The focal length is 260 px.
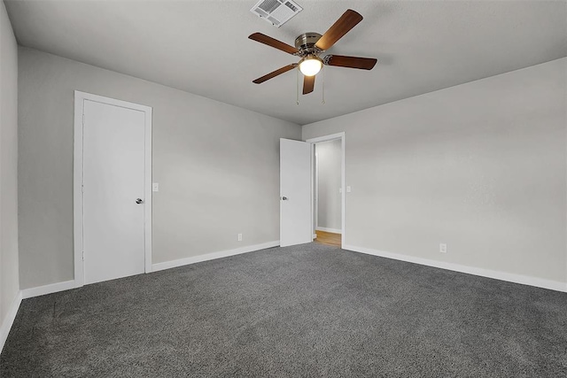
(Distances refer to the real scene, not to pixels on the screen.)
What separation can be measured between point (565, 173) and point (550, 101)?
80 cm

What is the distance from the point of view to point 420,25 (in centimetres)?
214

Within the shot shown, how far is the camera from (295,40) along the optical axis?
7.59 feet

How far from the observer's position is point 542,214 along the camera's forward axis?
9.23 feet

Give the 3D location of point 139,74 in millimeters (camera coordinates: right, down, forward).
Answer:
(-1742, -1383, 3092)

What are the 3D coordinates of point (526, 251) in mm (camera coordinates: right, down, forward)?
(2763, 715, 2902)

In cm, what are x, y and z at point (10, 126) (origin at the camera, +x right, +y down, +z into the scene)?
(-226, -52, 211)

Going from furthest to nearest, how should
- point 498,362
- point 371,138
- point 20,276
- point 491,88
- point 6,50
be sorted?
point 371,138, point 491,88, point 20,276, point 6,50, point 498,362

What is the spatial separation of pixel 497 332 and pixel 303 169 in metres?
3.76

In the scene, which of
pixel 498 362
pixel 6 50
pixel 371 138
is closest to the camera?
pixel 498 362

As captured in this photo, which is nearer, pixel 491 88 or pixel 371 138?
pixel 491 88

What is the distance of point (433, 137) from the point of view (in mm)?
3611

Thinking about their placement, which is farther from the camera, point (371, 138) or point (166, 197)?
point (371, 138)

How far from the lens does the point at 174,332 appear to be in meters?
1.91

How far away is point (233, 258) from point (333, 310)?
211cm

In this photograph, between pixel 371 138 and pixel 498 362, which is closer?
pixel 498 362

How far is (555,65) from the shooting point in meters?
2.74

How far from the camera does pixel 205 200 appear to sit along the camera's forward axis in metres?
3.88

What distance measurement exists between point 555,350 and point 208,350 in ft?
7.60

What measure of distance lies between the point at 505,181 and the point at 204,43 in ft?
12.1

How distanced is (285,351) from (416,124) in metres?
3.51

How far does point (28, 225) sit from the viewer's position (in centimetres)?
250

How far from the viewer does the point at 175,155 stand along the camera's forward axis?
355 cm
